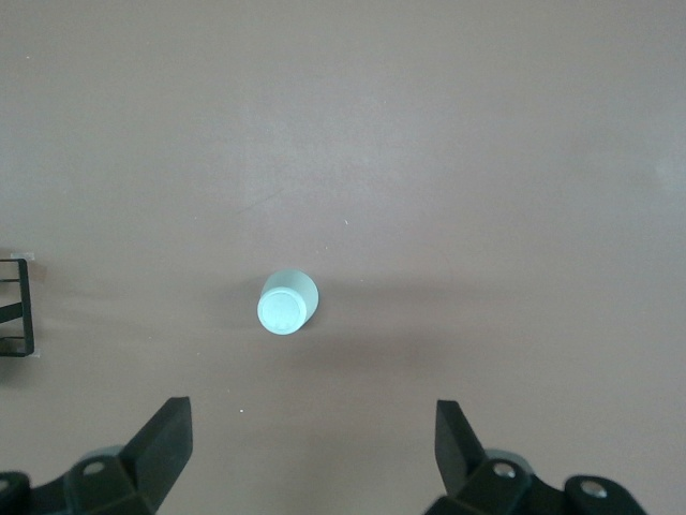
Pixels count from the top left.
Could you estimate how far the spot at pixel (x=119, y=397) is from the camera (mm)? 574
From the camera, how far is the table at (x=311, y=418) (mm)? 580
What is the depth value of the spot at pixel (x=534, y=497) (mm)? 100
